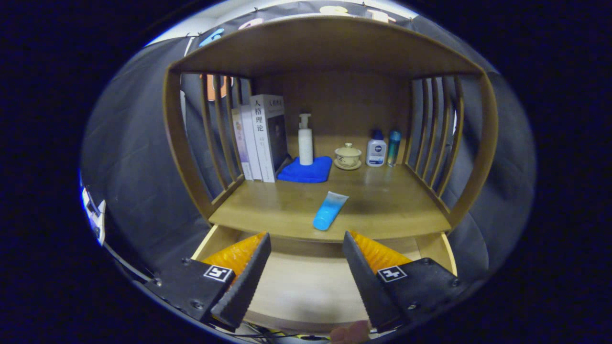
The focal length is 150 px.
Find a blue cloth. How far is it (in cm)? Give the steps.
Pixel: (298, 173)
Endpoints: (283, 169), (330, 169)
Size in the image = 330 - 283 = 47 px
Real size ≈ 13.5 cm
Depth = focal length * real size / size in the image = 150 * 13.5 / 47 = 43.1 cm
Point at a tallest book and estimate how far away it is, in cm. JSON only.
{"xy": [266, 104], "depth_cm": 32.3}
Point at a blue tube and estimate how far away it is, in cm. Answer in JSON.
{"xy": [334, 201], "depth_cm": 31.0}
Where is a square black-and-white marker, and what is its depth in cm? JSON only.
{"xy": [392, 274], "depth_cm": 6.1}
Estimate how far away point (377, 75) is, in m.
0.349
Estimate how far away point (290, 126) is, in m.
0.489
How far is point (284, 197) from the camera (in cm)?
35.3
